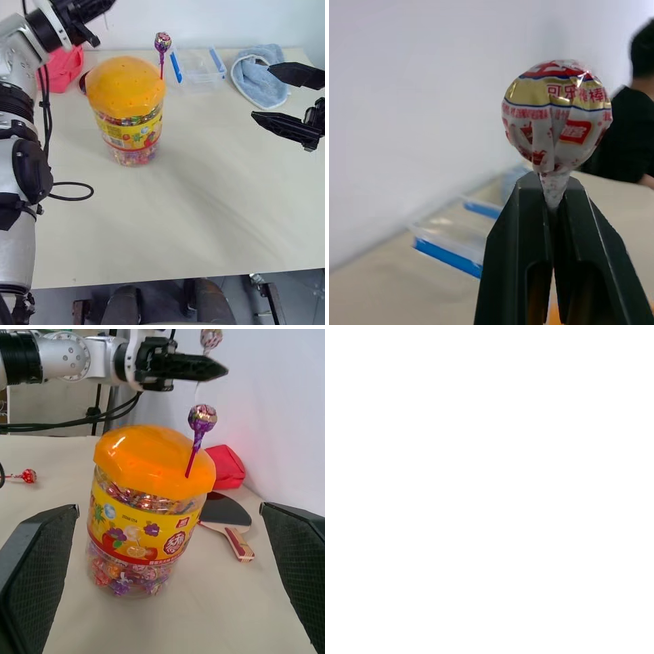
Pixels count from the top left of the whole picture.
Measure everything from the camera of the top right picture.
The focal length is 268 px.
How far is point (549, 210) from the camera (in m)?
0.07
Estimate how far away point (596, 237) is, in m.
0.06
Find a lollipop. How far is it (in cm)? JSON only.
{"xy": [556, 115], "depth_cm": 6.7}
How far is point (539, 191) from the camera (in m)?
0.07
